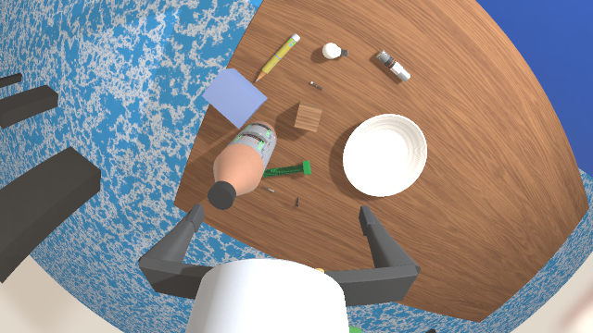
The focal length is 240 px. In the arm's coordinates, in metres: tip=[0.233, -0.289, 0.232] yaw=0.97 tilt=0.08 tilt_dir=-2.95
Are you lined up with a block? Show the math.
Block: pixel (308, 117)
Going straight down, the gripper lands at: (302, 111)
Offset right in the image ≈ 0.010 m
Offset up in the image ≈ -0.009 m
Image right, in the arm's axes = (cos(yaw), sin(yaw)) = (cos(0.97), sin(0.97)) = (0.565, 0.825)
Image up, in the arm's axes = (-sin(yaw), cos(yaw)) = (-0.825, 0.565)
Move = offset right * image right + offset up * image up = 0.010 * (0.565, 0.825) + (-0.009) * (-0.825, 0.565) = (0.013, 0.003) m
Target = tip + move = (0.233, -0.289) + (0.013, 0.003) = (0.246, -0.286) m
Distance to move = sqrt(0.013^2 + 0.003^2) = 0.013 m
Lined up (within 0.02 m)? 0.013 < 0.02, so yes
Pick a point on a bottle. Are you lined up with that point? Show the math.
Bottle: pixel (242, 164)
Going straight down, the gripper lands at: (302, 111)
Offset right in the image ≈ -0.065 m
Offset up in the image ≈ -0.037 m
Image right, in the arm's axes = (cos(yaw), sin(yaw)) = (cos(0.97), sin(0.97)) = (0.565, 0.825)
Image up, in the arm's axes = (-sin(yaw), cos(yaw)) = (-0.825, 0.565)
Move = offset right * image right + offset up * image up = -0.065 * (0.565, 0.825) + (-0.037) * (-0.825, 0.565) = (-0.006, -0.075) m
Target = tip + move = (0.233, -0.289) + (-0.006, -0.075) = (0.227, -0.364) m
Distance to move = sqrt((-0.006)^2 + (-0.075)^2) = 0.075 m
Lined up (within 0.02 m)? 0.075 >= 0.02, so no
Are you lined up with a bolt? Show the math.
Bolt: pixel (289, 170)
Going straight down, the gripper lands at: (302, 111)
Offset right in the image ≈ -0.022 m
Offset up in the image ≈ -0.115 m
Image right, in the arm's axes = (cos(yaw), sin(yaw)) = (cos(0.97), sin(0.97)) = (0.565, 0.825)
Image up, in the arm's axes = (-sin(yaw), cos(yaw)) = (-0.825, 0.565)
Move = offset right * image right + offset up * image up = -0.022 * (0.565, 0.825) + (-0.115) * (-0.825, 0.565) = (0.082, -0.083) m
Target = tip + move = (0.233, -0.289) + (0.082, -0.083) = (0.315, -0.372) m
Distance to move = sqrt(0.082^2 + (-0.083)^2) = 0.117 m
Lined up (within 0.02 m)? 0.117 >= 0.02, so no
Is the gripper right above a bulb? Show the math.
Bulb: pixel (333, 51)
Going straight down, the gripper lands at: (302, 111)
Offset right in the image ≈ 0.048 m
Offset up in the image ≈ 0.098 m
Image right, in the arm's axes = (cos(yaw), sin(yaw)) = (cos(0.97), sin(0.97)) = (0.565, 0.825)
Image up, in the arm's axes = (-sin(yaw), cos(yaw)) = (-0.825, 0.565)
Move = offset right * image right + offset up * image up = 0.048 * (0.565, 0.825) + 0.098 * (-0.825, 0.565) = (-0.054, 0.095) m
Target = tip + move = (0.233, -0.289) + (-0.054, 0.095) = (0.179, -0.194) m
Distance to move = sqrt((-0.054)^2 + 0.095^2) = 0.109 m
Lined up (within 0.02 m)? 0.109 >= 0.02, so no
